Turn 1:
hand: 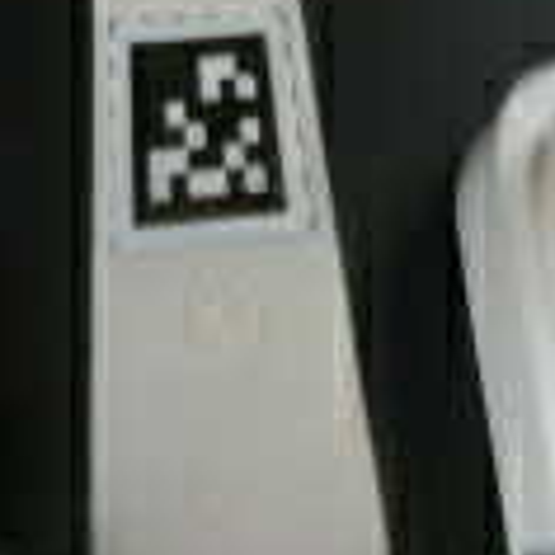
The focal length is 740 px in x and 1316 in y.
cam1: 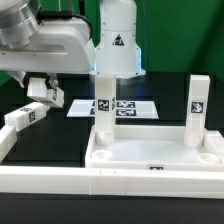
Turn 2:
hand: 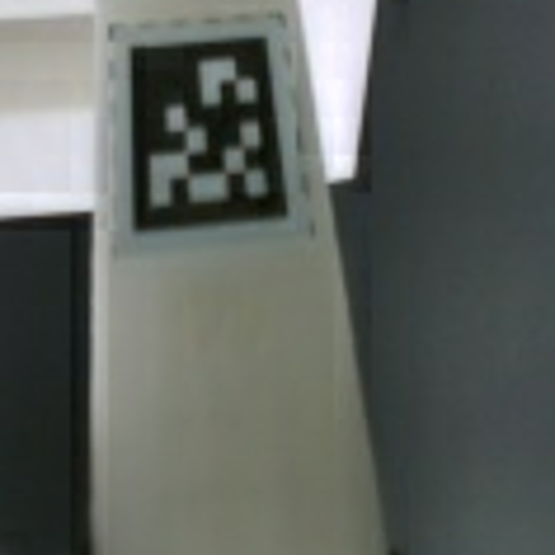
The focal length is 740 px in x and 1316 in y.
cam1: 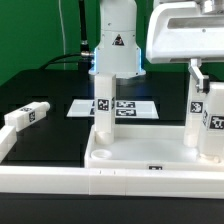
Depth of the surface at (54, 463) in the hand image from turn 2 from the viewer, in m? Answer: ~0.28 meters
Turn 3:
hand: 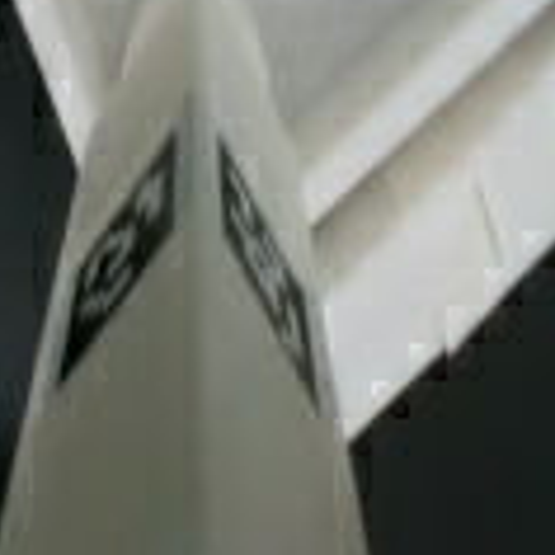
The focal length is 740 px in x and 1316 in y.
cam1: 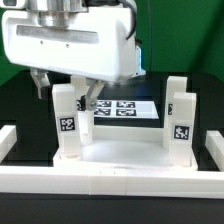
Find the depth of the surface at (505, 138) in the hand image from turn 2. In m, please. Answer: ~0.24 meters
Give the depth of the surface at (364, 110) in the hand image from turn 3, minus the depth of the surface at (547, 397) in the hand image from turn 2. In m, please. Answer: -0.14 meters
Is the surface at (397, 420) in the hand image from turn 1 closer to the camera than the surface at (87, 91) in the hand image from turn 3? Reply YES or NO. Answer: NO
